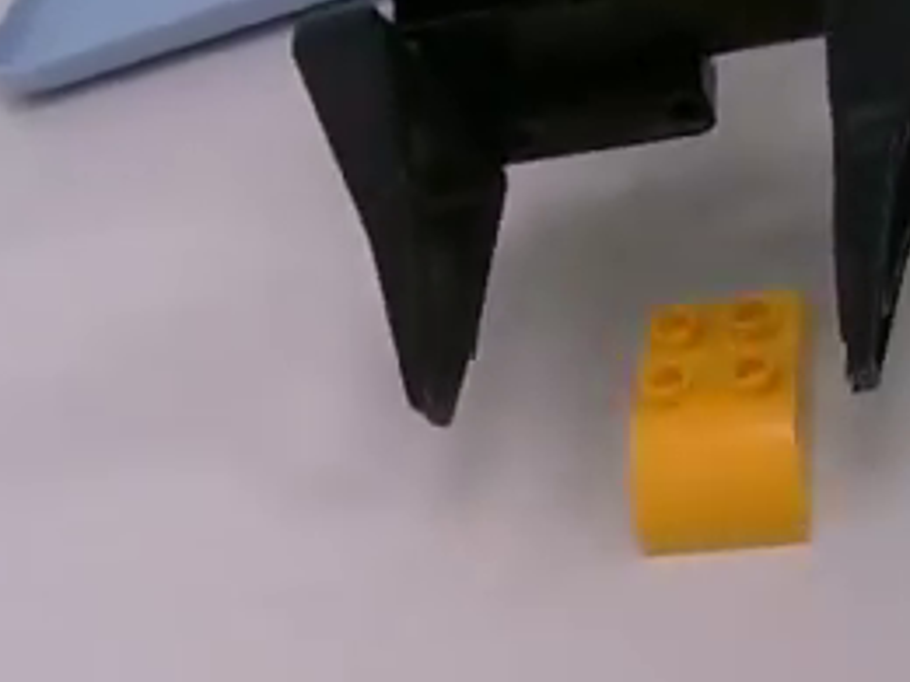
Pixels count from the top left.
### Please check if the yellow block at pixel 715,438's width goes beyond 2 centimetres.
yes

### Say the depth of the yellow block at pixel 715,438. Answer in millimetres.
About 248 millimetres.

